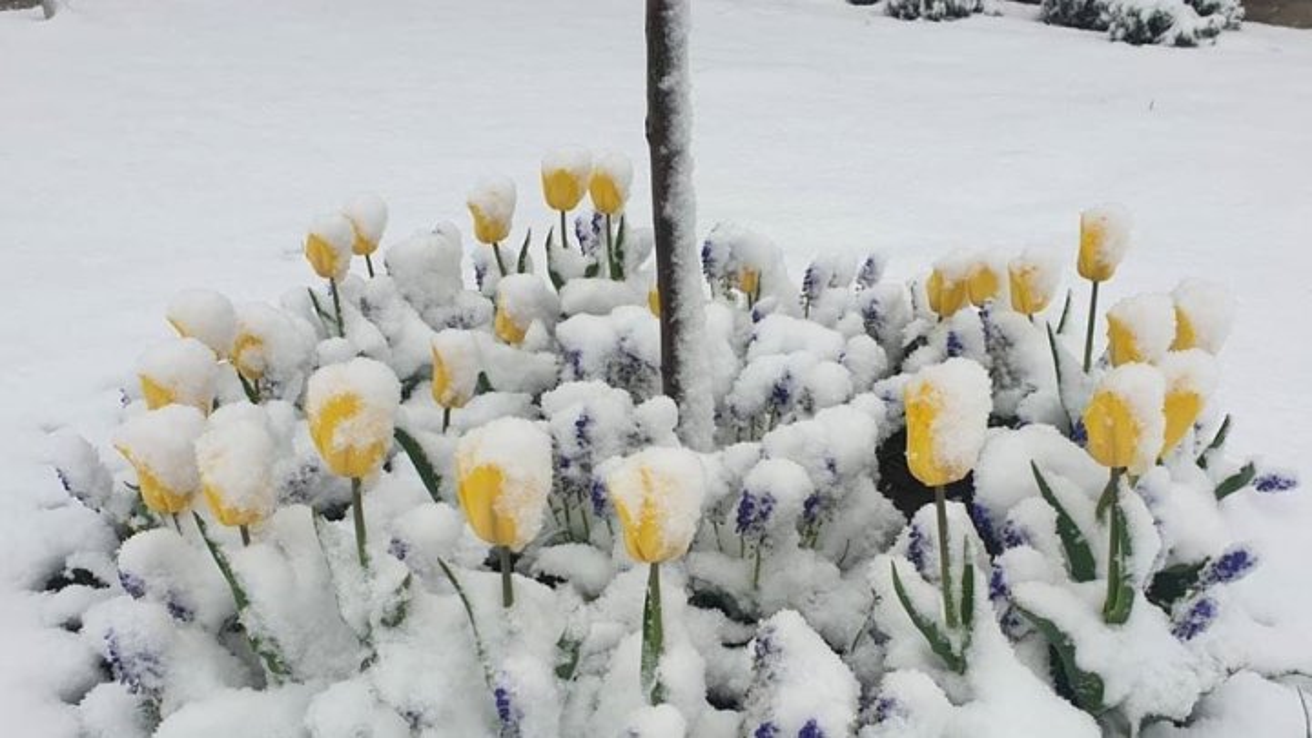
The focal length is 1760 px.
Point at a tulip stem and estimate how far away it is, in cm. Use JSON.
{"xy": [944, 558], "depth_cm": 86.8}
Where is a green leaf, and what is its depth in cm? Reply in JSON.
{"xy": [1068, 534], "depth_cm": 91.2}
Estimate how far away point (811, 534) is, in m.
1.037
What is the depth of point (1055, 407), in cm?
109.4
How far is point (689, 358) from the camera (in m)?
1.078
